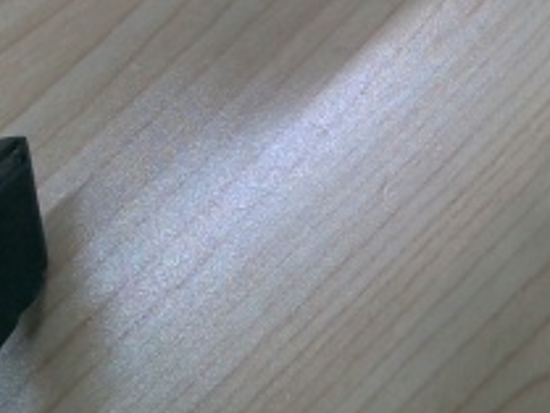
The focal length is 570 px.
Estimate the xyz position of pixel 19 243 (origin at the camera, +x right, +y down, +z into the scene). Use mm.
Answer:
(-35, 5, 80)

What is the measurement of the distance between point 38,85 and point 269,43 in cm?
4.6

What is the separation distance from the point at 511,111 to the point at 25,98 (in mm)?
93

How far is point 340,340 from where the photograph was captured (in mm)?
94

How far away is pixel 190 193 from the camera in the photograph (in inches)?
4.02

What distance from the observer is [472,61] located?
0.11 m

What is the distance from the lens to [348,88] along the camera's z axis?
0.359 feet

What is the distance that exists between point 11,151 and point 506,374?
3.24 inches

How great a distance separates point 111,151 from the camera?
0.10 metres

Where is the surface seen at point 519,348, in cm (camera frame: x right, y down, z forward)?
(4.0, 2.3, 9.4)

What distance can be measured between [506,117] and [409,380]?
0.05 meters

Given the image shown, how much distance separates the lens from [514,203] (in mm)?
102

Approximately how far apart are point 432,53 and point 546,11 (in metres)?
0.03

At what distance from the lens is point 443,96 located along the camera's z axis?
10.9cm

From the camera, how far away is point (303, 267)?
3.86 inches

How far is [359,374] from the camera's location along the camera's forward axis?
92 millimetres

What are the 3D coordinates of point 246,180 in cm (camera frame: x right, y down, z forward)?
(-0.5, -0.5, 10.3)

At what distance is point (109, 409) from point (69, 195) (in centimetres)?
3.7
